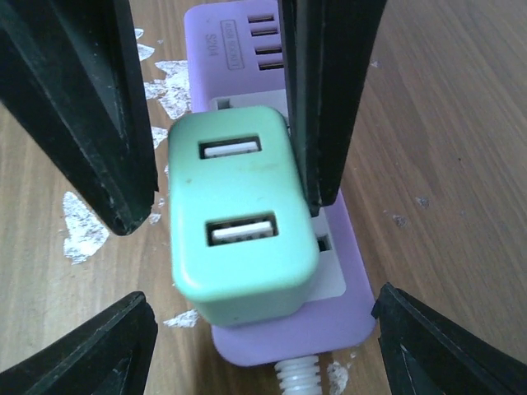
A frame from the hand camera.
(1) For alignment with the purple power strip near (226, 63), how should the TCP move sideways and vertically in the tool frame?
A. left: 0.017 m, down: 0.063 m
B. left: 0.017 m, up: 0.063 m
Solution: B
(2) You're looking through the wrist camera. How would you move to aim straight at the mint-green USB plug near (245, 247)?
A. left: 0.004 m, down: 0.042 m
B. left: 0.004 m, up: 0.042 m
Solution: B
(3) What's the remaining forward stroke to the purple power strip near (226, 63)?
A. 0.051 m
B. 0.075 m
Solution: B
